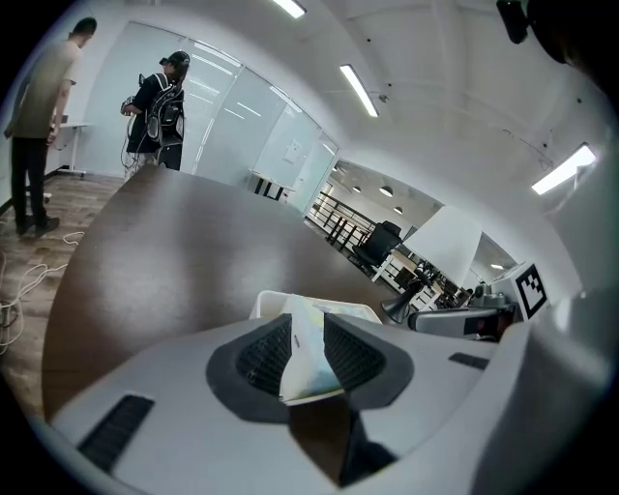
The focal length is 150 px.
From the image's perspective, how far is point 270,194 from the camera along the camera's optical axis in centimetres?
313.0

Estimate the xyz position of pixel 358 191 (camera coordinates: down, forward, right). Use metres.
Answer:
(-1.978, 5.068, 1.838)

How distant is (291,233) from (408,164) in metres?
3.667

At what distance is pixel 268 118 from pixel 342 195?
3.890 meters

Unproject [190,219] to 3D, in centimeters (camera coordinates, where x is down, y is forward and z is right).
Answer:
(-5.9, 28.5, -27.9)

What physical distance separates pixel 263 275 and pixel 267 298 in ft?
0.407

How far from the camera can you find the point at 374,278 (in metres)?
2.172

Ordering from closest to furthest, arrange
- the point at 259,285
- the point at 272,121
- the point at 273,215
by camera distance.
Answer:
1. the point at 259,285
2. the point at 273,215
3. the point at 272,121

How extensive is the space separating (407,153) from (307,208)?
3.029 m

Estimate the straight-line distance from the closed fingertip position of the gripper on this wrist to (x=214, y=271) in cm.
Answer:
19.2

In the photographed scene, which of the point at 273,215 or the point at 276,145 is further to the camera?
the point at 276,145

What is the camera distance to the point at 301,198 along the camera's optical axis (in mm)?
3967

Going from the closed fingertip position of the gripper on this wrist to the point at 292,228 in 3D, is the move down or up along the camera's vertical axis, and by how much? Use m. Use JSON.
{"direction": "up", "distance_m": 0.126}

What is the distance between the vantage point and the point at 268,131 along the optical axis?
2.313 metres

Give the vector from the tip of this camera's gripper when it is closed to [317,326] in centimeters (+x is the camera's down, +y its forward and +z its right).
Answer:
(3.1, 2.9, 0.1)

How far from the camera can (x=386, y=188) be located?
4139 millimetres

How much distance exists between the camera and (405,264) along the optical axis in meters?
1.903

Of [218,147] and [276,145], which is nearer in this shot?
[218,147]

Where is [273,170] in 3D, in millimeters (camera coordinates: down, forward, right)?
(-1619, 2913, -766)

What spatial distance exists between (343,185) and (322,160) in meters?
1.886

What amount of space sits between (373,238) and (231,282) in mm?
2713

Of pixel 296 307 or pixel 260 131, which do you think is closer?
pixel 296 307

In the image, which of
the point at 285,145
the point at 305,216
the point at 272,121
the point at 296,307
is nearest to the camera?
the point at 296,307

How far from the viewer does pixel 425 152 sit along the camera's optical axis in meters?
2.463

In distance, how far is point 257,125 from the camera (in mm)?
2118

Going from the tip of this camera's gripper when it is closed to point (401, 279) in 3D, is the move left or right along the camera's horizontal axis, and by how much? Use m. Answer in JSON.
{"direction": "right", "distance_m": 2.107}

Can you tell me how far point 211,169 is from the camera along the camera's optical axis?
2121 millimetres
